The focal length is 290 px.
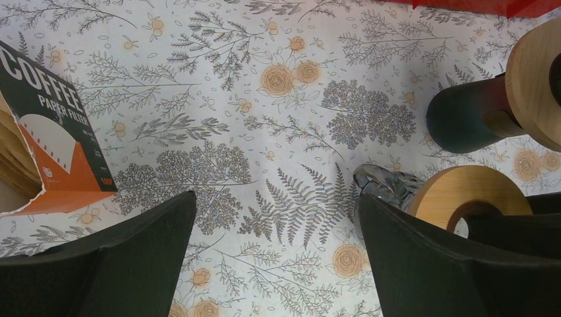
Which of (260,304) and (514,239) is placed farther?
(260,304)

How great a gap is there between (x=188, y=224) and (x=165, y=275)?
3.1 centimetres

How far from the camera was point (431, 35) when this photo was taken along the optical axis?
15.33 inches

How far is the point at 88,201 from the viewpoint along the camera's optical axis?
11.19 inches

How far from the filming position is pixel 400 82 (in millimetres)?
376

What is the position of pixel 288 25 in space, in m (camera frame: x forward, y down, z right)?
(0.361, -0.174, 0.008)

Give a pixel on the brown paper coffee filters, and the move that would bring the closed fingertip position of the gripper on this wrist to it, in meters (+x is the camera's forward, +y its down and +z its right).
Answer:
(9, 155), offset (0.073, -0.023, -0.213)

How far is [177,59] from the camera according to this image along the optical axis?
0.337 metres

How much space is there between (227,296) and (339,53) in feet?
1.073

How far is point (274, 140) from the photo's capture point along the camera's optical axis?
345mm

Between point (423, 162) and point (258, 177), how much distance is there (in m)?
0.216

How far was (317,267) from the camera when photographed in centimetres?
33.8

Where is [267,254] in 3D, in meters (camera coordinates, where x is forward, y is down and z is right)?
(0.331, 0.109, -0.017)

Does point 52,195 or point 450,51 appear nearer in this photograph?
point 52,195

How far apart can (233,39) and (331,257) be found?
292mm

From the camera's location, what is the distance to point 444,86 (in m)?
0.385

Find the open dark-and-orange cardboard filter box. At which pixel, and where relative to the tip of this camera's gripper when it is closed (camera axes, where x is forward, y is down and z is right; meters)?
(63, 142), offset (0.093, -0.035, -0.186)

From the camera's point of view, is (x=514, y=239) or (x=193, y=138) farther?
(x=193, y=138)

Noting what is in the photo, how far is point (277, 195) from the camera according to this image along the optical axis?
0.339 meters
